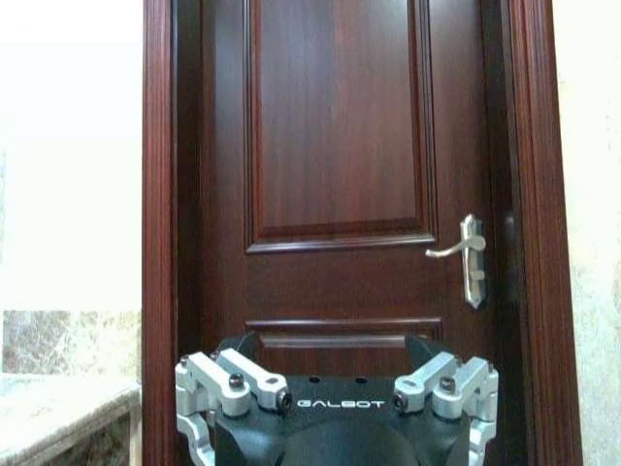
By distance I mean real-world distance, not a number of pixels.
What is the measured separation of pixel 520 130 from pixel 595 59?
0.137m

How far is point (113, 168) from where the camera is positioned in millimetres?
740

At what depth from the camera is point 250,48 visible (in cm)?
78.1

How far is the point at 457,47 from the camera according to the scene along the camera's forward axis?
677mm

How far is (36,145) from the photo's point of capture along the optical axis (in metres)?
0.763

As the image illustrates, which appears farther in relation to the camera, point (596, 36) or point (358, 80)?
point (358, 80)

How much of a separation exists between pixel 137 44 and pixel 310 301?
615 mm

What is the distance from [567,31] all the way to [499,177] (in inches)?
8.35

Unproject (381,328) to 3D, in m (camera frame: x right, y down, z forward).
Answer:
(0.146, 0.151, 0.690)

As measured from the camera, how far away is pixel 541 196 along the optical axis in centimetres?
55.7

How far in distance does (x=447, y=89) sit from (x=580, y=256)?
342 millimetres

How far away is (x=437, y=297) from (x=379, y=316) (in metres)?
0.124

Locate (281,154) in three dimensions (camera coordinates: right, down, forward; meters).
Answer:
(-0.078, -0.144, 0.753)

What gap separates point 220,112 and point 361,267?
44.7 centimetres

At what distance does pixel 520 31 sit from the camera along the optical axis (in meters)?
0.587

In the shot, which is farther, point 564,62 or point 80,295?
point 80,295

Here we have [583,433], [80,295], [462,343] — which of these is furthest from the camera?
[80,295]

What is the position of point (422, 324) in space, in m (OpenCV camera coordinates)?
(0.229, 0.141, 0.672)

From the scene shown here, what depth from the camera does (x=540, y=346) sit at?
0.545 m

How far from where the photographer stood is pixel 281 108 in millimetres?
759

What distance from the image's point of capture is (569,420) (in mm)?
520

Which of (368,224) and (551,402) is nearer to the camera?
(551,402)

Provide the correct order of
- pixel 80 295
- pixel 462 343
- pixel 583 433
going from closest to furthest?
pixel 583 433
pixel 462 343
pixel 80 295
